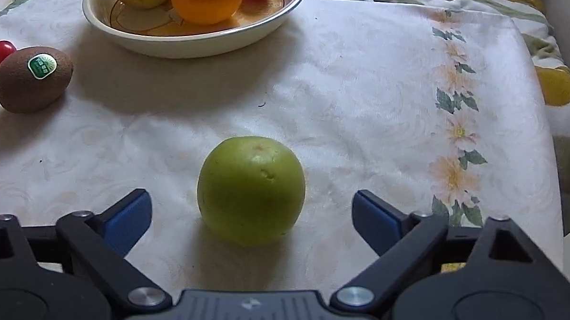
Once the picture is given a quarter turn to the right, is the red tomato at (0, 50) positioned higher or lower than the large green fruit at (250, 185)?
higher

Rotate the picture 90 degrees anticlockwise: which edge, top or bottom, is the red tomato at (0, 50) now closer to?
bottom

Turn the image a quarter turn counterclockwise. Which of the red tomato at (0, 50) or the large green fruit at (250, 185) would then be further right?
the large green fruit

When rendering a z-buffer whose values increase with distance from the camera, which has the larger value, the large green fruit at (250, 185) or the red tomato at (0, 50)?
the red tomato

